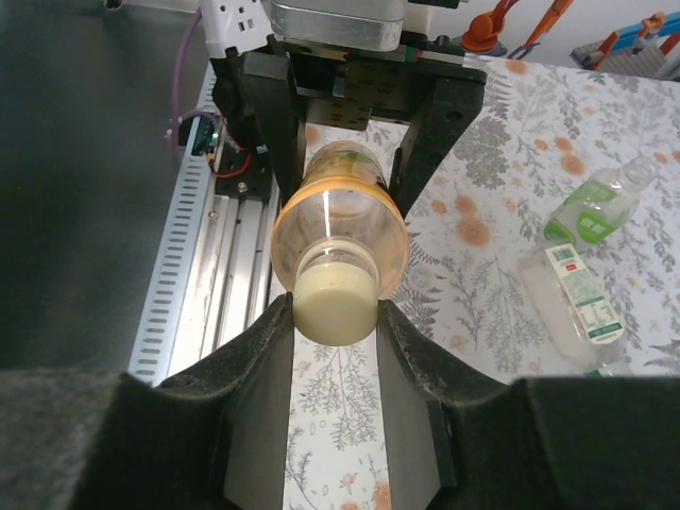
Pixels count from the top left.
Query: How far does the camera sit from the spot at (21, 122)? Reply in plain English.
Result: The range from the camera to the spot at (21, 122) is 0.546 meters.
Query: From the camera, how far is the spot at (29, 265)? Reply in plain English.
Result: Along the camera's viewing axis, the spot at (29, 265) is 0.460 meters out.
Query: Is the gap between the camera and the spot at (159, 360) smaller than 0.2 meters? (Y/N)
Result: N
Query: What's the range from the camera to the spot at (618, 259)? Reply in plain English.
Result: Looking through the camera, the spot at (618, 259) is about 0.563 meters away.
